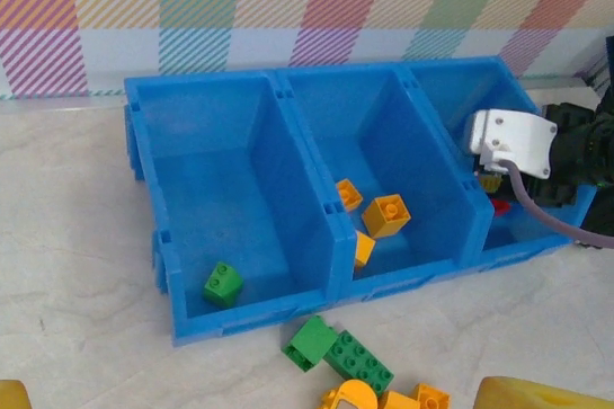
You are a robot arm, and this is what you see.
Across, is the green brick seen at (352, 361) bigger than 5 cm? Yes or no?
no
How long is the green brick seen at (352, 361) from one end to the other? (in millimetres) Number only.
61
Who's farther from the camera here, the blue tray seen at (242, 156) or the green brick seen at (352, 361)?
blue tray
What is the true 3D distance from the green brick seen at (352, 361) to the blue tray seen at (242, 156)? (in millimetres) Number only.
263
